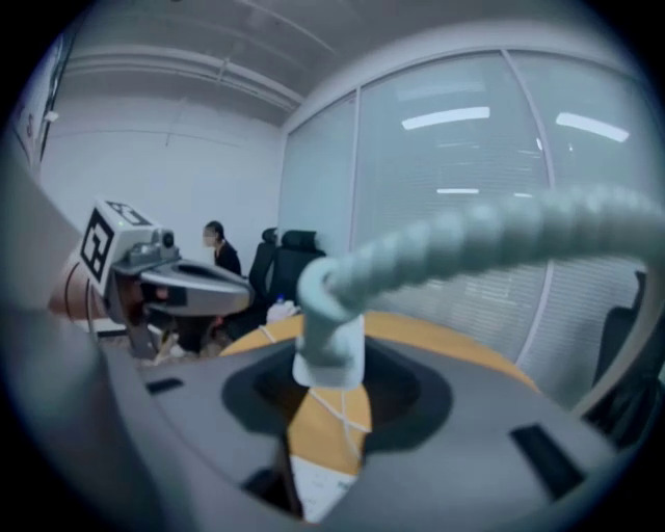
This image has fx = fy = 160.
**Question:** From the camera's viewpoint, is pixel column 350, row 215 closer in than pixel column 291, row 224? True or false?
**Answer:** True

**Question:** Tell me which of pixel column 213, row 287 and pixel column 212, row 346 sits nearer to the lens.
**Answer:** Pixel column 213, row 287

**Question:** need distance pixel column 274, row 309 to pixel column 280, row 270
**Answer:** 13.1 inches

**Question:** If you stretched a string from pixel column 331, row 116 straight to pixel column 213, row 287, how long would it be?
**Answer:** 64.8 inches

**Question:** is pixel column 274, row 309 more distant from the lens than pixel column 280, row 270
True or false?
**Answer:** False

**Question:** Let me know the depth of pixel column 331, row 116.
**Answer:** 43.4 inches

